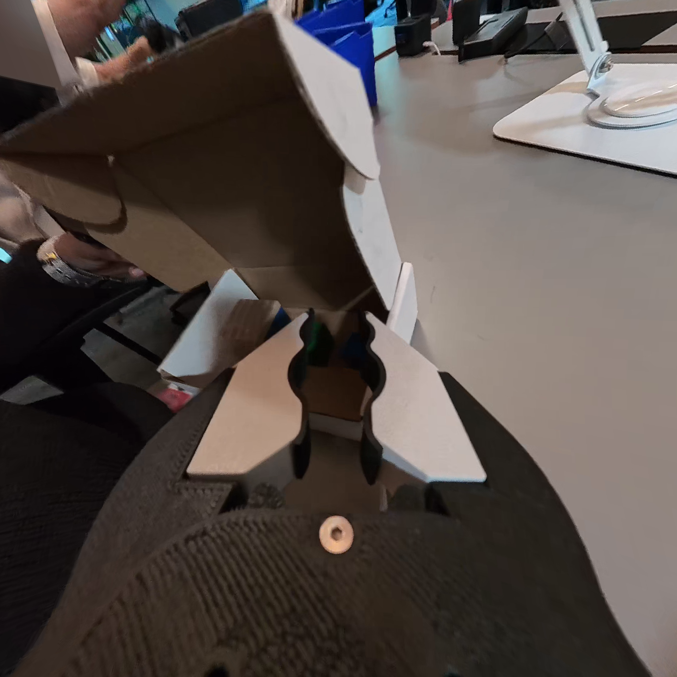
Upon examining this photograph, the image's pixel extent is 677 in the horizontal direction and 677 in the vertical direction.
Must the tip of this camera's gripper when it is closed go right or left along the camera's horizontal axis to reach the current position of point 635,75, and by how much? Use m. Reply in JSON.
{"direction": "right", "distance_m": 0.320}

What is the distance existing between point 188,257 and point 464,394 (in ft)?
0.680

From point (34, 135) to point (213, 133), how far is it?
0.235 feet

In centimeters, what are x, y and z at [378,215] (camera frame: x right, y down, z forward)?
(1.6, -4.9, 11.4)

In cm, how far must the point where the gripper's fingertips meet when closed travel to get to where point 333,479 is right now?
10.2

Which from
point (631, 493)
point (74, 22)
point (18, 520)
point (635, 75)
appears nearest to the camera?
point (631, 493)

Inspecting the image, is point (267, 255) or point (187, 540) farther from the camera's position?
point (267, 255)

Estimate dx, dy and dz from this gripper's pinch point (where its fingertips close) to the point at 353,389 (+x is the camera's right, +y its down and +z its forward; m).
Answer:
(0.009, 0.045, 0.018)

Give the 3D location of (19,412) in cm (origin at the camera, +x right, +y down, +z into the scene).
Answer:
(-25.7, 5.9, 22.9)

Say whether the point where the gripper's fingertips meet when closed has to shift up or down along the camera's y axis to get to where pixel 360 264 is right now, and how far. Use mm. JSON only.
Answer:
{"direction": "up", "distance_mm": 32}

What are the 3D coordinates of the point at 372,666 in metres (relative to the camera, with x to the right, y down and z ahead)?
(0.004, 0.043, 0.037)

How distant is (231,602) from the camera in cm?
4.2

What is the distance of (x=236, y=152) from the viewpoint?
131 millimetres

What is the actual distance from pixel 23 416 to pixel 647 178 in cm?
53.3

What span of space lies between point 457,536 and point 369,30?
2.128 feet

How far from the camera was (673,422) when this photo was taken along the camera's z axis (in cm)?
13.9

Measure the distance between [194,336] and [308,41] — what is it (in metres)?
0.188

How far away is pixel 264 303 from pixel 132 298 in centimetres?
25.4

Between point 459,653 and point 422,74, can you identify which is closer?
point 459,653

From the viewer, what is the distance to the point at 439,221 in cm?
27.8

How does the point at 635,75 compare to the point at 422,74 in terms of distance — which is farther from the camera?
the point at 422,74

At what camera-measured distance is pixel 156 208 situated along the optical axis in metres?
0.178

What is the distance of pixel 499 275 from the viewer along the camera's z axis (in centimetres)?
22.0

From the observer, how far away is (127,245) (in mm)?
185

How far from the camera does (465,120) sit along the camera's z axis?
14.89 inches

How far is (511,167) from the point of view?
0.954 feet

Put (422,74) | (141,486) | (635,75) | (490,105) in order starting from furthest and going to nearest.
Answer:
1. (422,74)
2. (490,105)
3. (635,75)
4. (141,486)
